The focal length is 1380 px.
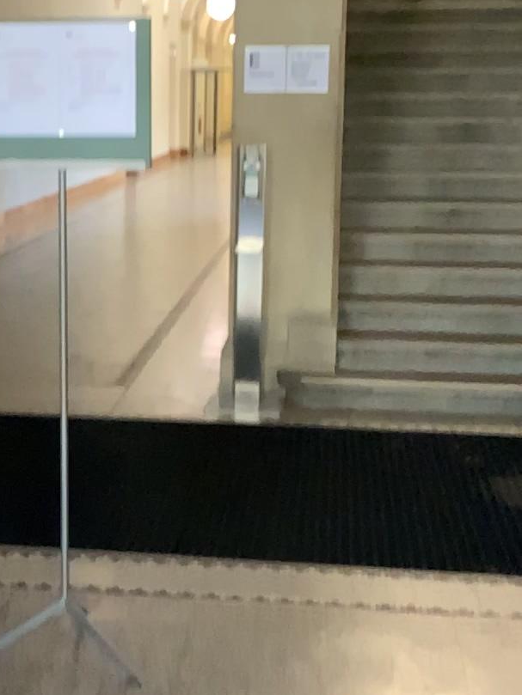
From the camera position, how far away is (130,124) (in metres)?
3.75

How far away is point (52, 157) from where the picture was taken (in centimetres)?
377

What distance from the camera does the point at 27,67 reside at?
372cm

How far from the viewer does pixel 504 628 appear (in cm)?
424

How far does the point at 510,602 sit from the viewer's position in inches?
175

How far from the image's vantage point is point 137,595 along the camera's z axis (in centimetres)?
444

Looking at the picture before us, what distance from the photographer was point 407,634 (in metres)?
4.17

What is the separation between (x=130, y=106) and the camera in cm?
374

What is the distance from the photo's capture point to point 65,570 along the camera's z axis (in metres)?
4.57
